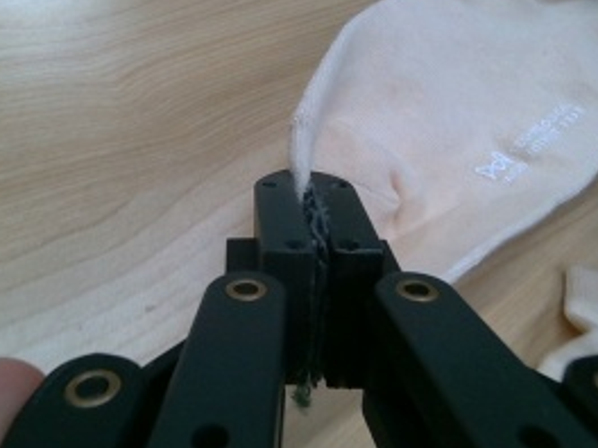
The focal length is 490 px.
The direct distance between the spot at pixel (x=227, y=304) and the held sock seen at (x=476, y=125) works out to 11.4 centimetres.
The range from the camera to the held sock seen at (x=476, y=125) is 15.6 centimetres.
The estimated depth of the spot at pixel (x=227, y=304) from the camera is 7.3 centimetres.
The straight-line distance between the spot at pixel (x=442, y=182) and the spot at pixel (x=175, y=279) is 8.2 centimetres.
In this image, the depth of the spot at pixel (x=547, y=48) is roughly 17.6 centimetres.
